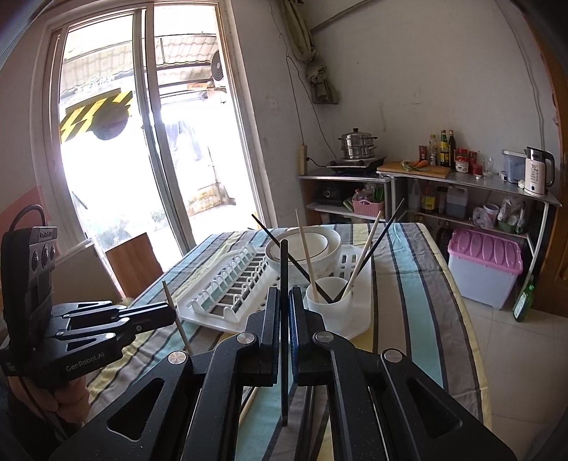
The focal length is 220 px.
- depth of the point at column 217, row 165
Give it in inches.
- Approx. 108.2 inches.
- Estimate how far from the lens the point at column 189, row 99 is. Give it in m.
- Approx. 2.666 metres.
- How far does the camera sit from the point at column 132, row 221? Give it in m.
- Approx. 1.120 metres.
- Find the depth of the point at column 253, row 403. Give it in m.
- Approx. 0.223 metres.
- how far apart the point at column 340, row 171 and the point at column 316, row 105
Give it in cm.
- Approx. 70.8 centimetres.
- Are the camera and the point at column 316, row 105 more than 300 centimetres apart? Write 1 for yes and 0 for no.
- 0
